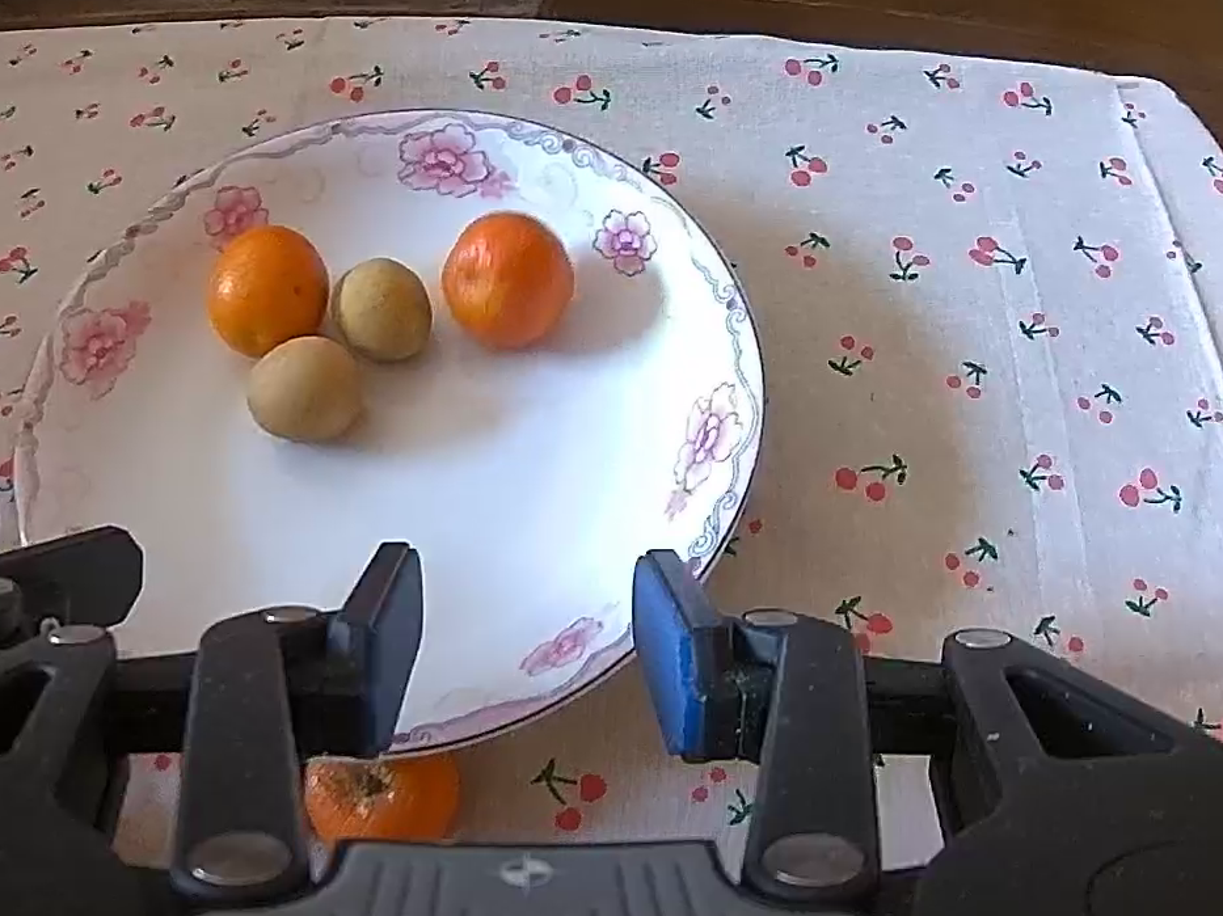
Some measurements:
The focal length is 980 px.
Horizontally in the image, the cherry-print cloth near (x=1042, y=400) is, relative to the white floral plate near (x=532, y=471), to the right.
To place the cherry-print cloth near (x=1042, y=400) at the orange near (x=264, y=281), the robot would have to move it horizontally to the left in the image.
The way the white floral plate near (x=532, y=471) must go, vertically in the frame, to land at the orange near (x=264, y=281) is up.
